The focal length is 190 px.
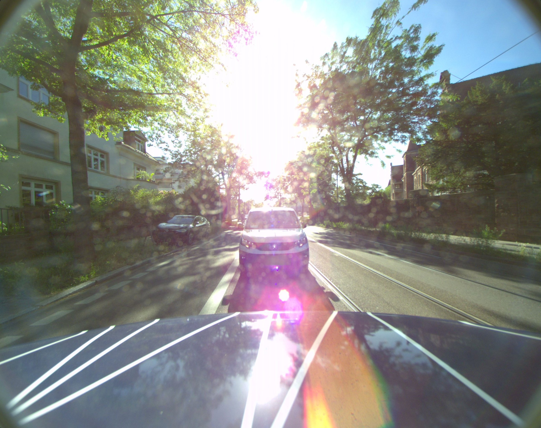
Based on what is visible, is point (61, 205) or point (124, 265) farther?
point (61, 205)

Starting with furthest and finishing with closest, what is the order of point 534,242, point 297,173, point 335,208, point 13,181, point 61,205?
1. point 297,173
2. point 335,208
3. point 61,205
4. point 13,181
5. point 534,242

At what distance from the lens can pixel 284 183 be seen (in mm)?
49867

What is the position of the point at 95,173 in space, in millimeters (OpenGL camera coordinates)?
(-13957, 3366, -15014)

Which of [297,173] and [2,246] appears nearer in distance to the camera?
[2,246]

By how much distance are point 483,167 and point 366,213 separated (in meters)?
8.38

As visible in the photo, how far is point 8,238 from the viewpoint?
658 centimetres

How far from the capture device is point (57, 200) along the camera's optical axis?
40.6 ft

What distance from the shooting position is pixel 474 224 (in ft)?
30.6

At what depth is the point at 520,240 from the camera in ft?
24.9

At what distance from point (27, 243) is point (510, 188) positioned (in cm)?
1856

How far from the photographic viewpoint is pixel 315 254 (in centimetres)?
776

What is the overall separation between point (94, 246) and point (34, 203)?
32.7 ft

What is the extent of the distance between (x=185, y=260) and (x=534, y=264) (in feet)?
34.9

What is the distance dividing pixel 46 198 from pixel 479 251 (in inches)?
868

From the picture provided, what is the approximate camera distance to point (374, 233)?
39.4ft

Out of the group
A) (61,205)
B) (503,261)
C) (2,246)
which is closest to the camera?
(503,261)

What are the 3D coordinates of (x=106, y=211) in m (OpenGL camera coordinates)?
(-9.21, 0.24, -10.60)

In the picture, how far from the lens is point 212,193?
30496 mm

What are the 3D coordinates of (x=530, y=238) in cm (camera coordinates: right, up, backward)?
(1007, -88, -740)

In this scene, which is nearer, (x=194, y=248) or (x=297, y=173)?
(x=194, y=248)

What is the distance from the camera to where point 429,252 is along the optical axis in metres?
7.77

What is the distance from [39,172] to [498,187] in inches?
942
